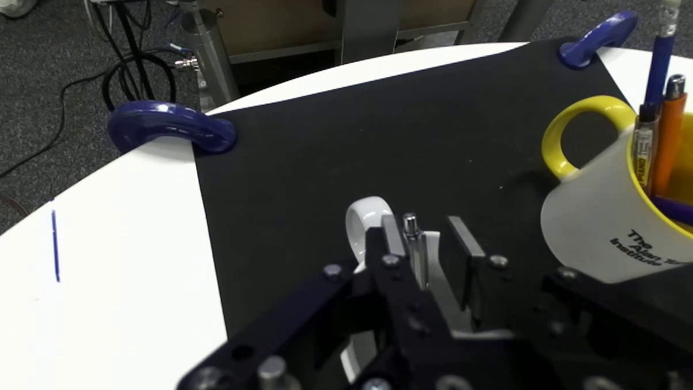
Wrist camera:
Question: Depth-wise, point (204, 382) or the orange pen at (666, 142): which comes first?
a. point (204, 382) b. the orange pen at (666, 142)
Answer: a

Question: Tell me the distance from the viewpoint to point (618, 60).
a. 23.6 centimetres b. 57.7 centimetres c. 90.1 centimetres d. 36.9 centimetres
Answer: d

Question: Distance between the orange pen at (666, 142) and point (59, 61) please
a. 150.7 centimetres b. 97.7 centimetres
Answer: a

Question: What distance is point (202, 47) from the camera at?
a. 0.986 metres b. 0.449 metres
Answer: b

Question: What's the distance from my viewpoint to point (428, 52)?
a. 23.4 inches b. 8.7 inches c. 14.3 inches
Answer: c

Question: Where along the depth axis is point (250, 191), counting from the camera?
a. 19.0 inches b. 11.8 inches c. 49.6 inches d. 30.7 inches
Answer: b

